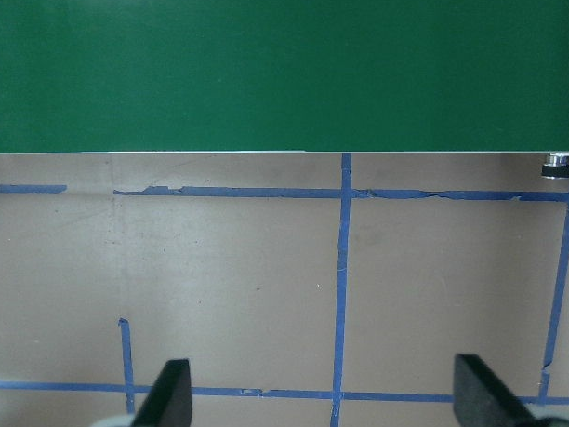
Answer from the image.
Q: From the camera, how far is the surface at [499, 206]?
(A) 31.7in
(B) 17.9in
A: (B) 17.9in
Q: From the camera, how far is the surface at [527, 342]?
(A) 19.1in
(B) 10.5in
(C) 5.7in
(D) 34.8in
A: (A) 19.1in
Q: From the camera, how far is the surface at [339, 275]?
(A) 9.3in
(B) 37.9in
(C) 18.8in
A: (C) 18.8in
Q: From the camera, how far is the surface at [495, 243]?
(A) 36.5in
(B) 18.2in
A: (B) 18.2in
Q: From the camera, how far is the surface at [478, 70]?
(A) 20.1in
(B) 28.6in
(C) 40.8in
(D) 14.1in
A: (D) 14.1in
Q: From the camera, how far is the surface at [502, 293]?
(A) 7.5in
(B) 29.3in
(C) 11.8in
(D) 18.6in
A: (D) 18.6in
